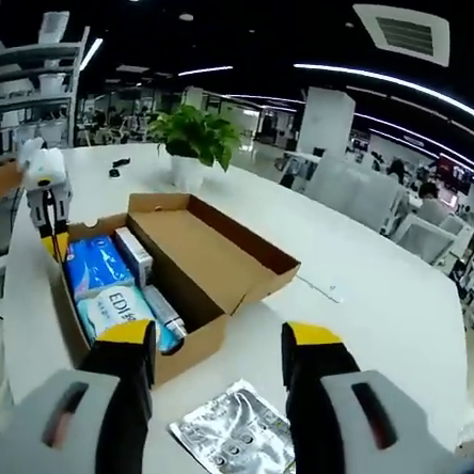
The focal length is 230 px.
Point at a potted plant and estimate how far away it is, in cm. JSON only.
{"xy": [199, 138], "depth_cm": 76.1}
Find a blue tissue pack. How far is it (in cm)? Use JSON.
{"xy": [94, 265], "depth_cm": 31.6}
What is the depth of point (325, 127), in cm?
436.0
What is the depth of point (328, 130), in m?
4.344
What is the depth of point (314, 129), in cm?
452.3
